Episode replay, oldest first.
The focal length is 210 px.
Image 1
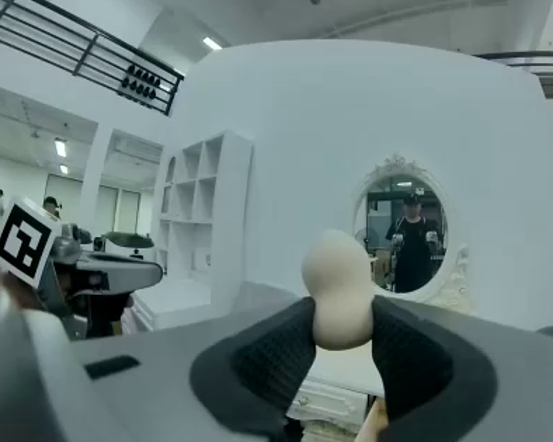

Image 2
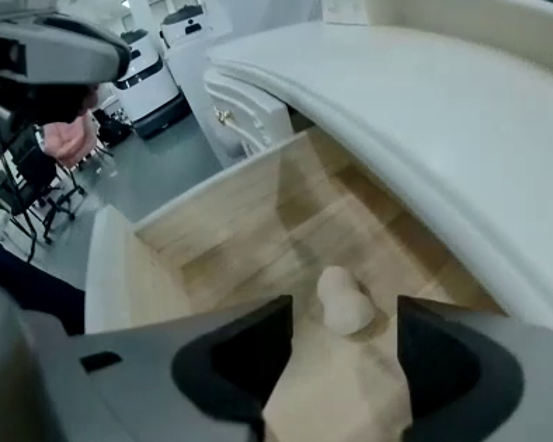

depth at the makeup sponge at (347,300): 0.15 metres.
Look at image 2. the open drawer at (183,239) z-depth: 0.23 metres.
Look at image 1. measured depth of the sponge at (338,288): 0.10 metres.
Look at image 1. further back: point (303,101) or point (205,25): Point (205,25).
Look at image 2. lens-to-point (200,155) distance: 1.89 metres.
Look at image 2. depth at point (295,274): 0.22 metres.
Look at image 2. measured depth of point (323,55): 0.21 metres.
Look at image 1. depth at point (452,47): 2.30 metres.
